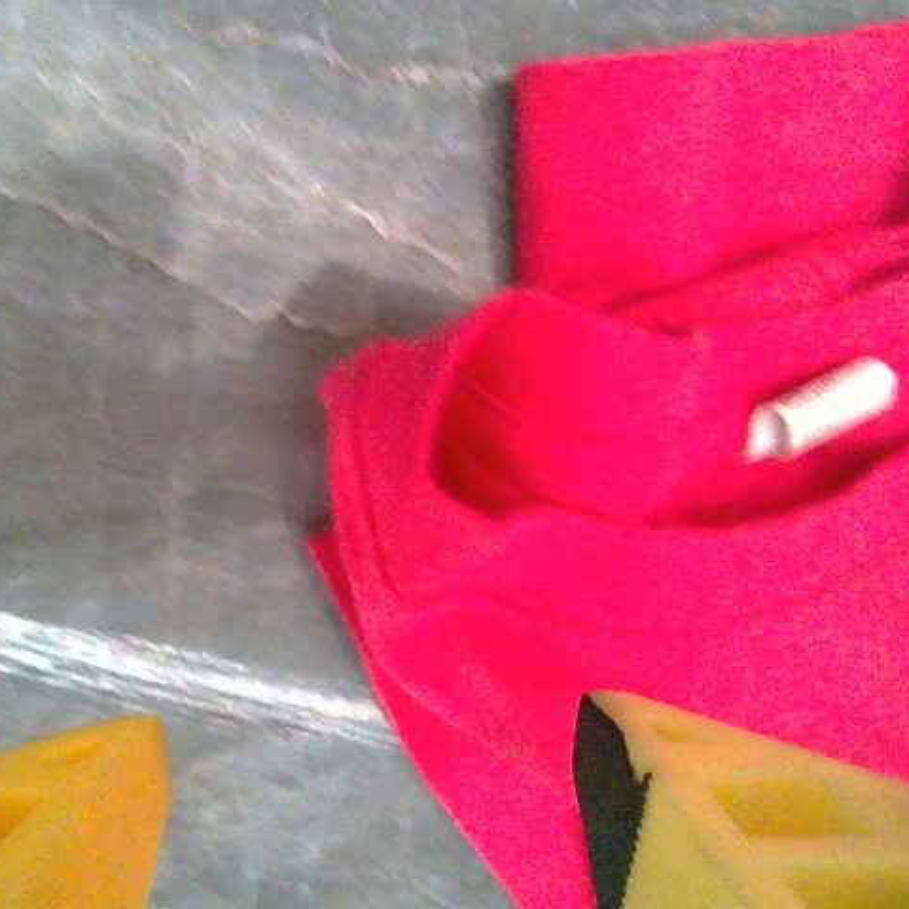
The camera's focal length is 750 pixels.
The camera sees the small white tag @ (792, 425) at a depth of 140 mm.
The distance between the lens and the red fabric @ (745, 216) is 141 mm.
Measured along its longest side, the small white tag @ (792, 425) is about 33 mm.
